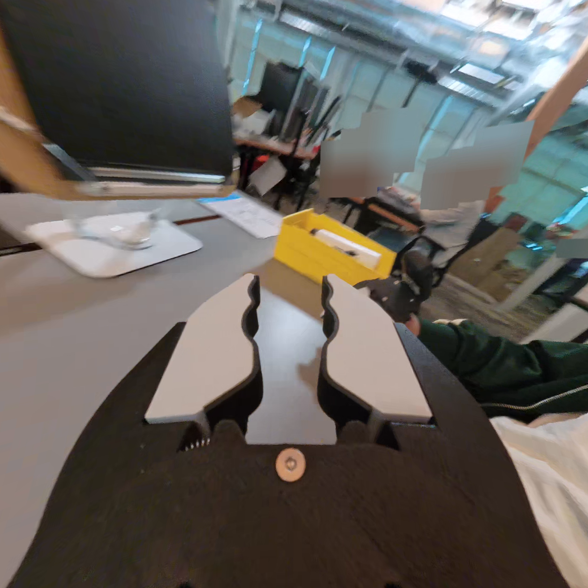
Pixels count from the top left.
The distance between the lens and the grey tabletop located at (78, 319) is 0.3 m.
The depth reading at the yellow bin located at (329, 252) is 0.6 m.
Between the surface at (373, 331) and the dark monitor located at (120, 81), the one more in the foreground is the surface at (373, 331).
